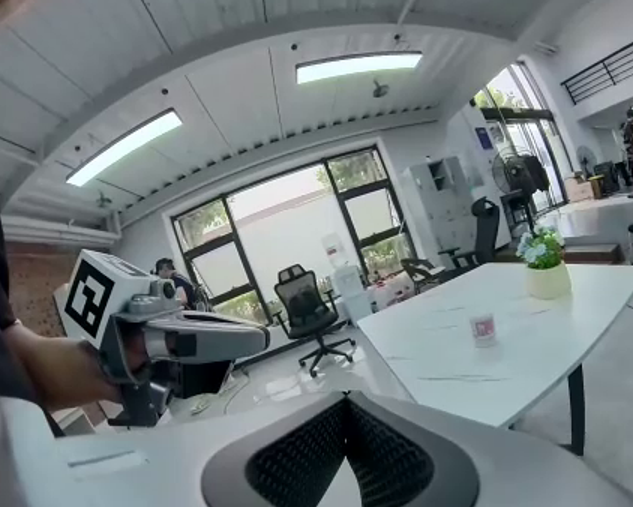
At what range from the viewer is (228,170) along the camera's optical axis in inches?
125.91

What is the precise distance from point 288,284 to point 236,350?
252.8cm

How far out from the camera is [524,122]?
3.862 meters

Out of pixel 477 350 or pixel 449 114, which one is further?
pixel 449 114

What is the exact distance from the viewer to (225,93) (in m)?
1.984

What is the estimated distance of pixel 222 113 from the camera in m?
2.247

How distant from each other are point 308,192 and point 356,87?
1.668 meters

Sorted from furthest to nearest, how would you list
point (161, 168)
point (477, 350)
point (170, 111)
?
point (161, 168) > point (170, 111) > point (477, 350)

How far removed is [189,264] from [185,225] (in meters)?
0.637

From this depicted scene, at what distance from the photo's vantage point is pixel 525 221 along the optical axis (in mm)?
3152

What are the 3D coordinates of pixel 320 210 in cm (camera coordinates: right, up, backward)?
(5.3, 68.1, -360.6)

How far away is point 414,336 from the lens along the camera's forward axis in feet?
1.796

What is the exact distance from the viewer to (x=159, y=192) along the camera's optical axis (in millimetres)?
3148

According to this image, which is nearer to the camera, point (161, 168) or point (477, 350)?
point (477, 350)

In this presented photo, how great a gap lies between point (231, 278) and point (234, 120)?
7.249 ft

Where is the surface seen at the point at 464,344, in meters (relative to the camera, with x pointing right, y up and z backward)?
(0.325, -0.198, -0.408)

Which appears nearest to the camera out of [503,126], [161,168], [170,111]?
[170,111]

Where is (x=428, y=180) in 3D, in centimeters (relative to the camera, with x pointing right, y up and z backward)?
(154.1, 106.7, -291.4)

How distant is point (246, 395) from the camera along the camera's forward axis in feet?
6.997

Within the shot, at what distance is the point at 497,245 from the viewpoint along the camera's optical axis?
9.691ft

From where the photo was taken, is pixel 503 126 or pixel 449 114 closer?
pixel 449 114

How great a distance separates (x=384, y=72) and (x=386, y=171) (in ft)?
5.293

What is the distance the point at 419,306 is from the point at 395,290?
2257 mm
